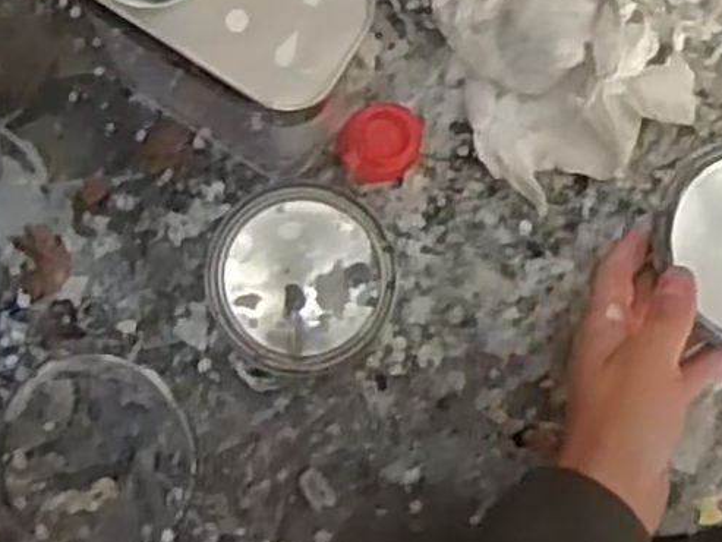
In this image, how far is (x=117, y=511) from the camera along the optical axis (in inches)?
21.94

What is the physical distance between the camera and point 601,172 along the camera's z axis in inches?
22.19

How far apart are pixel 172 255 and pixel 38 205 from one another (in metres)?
0.076

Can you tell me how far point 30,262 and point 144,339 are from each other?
7.3cm

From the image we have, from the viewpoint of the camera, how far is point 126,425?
0.544 metres

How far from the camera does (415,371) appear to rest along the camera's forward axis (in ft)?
1.863

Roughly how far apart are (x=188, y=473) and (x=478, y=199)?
0.693ft

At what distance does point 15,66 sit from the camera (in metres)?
0.556

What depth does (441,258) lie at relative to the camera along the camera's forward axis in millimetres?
572

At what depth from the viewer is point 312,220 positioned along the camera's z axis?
1.829 feet

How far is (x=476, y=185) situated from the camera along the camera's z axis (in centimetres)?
57.5

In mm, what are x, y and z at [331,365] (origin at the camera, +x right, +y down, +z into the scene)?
(-16, 50, 560)

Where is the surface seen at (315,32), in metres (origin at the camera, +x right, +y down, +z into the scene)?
(-0.017, -0.087, 0.391)

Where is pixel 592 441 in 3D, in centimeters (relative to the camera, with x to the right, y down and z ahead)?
(9.9, 7.4, 46.8)

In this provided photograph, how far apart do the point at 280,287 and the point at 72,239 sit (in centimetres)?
11.3

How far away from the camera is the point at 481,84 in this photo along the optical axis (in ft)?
1.808
